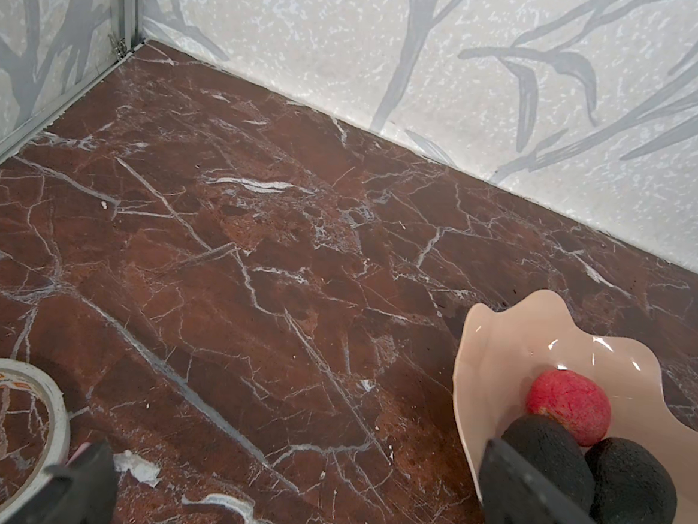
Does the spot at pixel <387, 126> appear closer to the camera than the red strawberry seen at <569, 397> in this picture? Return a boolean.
false
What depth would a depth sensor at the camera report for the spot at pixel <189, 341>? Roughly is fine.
310 mm
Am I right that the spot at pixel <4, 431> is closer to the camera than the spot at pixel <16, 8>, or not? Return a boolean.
true
